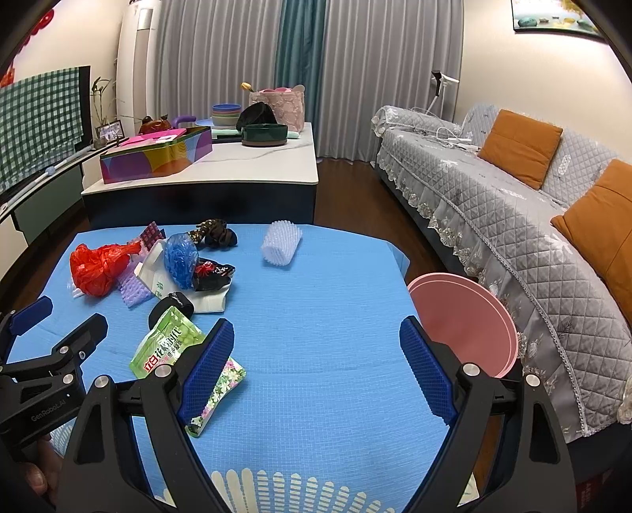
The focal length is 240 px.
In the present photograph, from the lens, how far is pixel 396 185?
4.233 feet

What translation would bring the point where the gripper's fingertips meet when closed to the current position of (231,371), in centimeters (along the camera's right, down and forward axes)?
(-8.3, 7.2, 7.7)

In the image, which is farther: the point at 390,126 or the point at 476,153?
the point at 390,126

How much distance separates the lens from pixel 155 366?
0.656ft

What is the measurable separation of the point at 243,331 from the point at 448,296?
1.345 ft

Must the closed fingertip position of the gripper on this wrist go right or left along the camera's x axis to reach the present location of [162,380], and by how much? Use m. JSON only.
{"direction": "left", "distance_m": 0.051}

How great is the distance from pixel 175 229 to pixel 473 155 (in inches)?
61.30

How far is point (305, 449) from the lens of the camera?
0.562 feet

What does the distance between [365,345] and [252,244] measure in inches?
9.93

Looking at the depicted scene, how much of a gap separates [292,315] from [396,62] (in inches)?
92.47

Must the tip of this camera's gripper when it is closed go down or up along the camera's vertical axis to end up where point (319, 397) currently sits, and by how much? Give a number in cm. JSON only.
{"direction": "down", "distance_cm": 10.3}

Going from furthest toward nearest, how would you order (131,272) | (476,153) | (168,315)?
1. (476,153)
2. (131,272)
3. (168,315)

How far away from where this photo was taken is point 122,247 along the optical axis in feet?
0.933

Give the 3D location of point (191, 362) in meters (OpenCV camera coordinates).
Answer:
(-0.045, 0.037, 0.073)

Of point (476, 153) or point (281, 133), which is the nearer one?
point (281, 133)

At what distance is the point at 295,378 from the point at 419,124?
1810mm

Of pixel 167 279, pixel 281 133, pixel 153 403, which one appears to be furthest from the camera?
pixel 281 133

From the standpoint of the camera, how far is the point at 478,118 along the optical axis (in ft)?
4.161

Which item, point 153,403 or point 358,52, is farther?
point 358,52

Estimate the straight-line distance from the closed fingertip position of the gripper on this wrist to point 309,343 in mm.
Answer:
152

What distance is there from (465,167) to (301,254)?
0.776 meters

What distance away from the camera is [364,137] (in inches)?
79.33

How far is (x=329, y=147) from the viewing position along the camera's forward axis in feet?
6.826

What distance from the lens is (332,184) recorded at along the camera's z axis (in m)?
1.592

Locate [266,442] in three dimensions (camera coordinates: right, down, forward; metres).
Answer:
(-0.046, 0.168, 0.173)

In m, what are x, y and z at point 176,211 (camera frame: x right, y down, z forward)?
(-0.279, -0.096, 0.423)

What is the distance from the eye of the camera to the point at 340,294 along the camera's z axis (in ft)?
1.100
